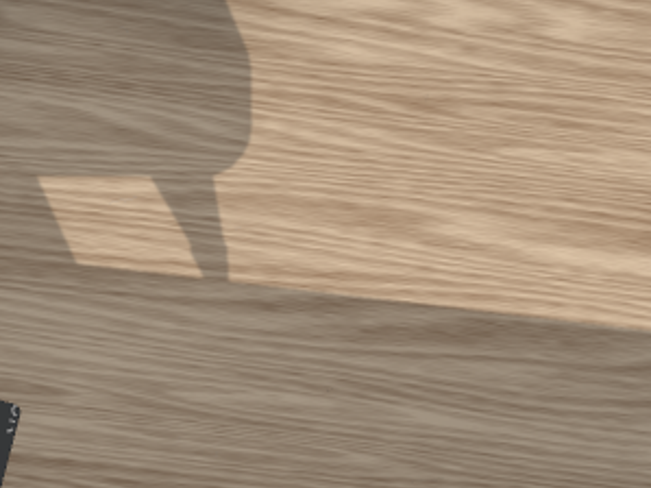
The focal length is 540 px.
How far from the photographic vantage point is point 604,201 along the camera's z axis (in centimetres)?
23.4

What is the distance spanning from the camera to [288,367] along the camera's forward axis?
208 mm

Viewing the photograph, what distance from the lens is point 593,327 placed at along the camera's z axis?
0.226 m

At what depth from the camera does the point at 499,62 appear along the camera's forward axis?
9.32 inches

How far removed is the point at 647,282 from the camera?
0.231m

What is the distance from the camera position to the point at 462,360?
21.7 centimetres

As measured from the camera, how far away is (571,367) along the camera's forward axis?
222 millimetres
